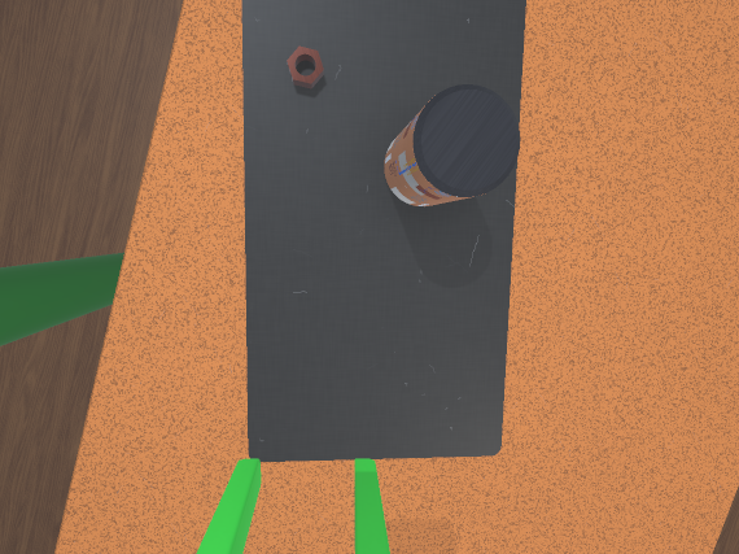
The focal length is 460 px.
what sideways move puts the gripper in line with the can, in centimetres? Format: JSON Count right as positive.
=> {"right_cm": 7.1}
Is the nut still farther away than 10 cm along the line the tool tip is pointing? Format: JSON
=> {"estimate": true}
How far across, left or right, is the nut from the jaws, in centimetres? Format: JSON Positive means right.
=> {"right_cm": -2.7}
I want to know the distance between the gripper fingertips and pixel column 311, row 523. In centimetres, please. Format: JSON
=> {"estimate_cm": 37.3}
